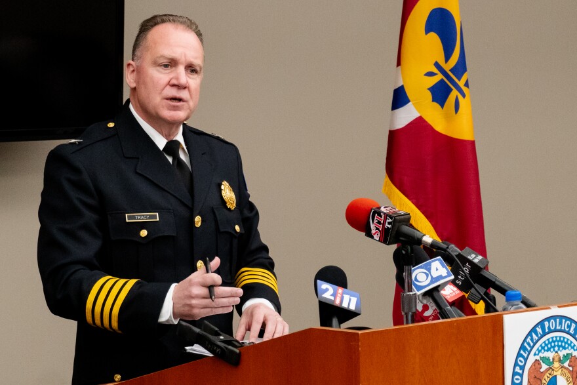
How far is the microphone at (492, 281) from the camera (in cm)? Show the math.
Opposite edges: (466, 247), (531, 307)
True span across the view ≈ 16.7 cm
Apparent span = sqrt((531 - 466)^2 + (307 - 247)^2) = 88 px
Focal length ≈ 2980 px
Depth = focal length * true span / apparent span = 2980 * 16.7 / 88 = 565.5 cm
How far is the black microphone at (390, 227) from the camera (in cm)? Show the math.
Opposite edges: (345, 210), (448, 248)
True span across the view ≈ 20.7 cm
Apparent span = sqrt((448 - 345)^2 + (248 - 210)^2) = 110 px
Depth = focal length * true span / apparent span = 2980 * 20.7 / 110 = 560.8 cm
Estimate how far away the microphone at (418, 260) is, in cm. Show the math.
Opposite edges: (398, 246), (442, 318)
True span across the view ≈ 15.7 cm
Apparent span = sqrt((442 - 398)^2 + (318 - 246)^2) = 84 px
Depth = focal length * true span / apparent span = 2980 * 15.7 / 84 = 557.0 cm
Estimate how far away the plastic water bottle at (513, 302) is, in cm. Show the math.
Opposite edges: (502, 307), (525, 307)
True span across the view ≈ 4.4 cm
Apparent span = 525 - 502 = 23 px
Depth = focal length * true span / apparent span = 2980 * 4.4 / 23 = 570.1 cm
